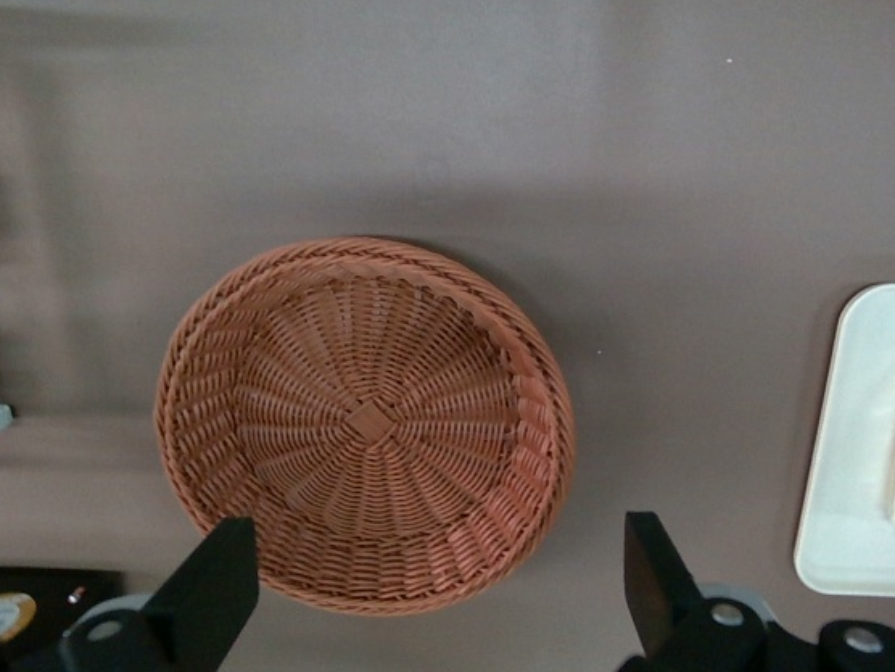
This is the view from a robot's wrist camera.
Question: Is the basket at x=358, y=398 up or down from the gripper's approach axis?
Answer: down

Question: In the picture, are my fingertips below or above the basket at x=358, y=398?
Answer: below

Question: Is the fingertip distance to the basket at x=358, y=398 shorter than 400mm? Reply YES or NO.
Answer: YES

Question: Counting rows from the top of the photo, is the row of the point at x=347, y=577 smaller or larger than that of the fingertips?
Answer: larger

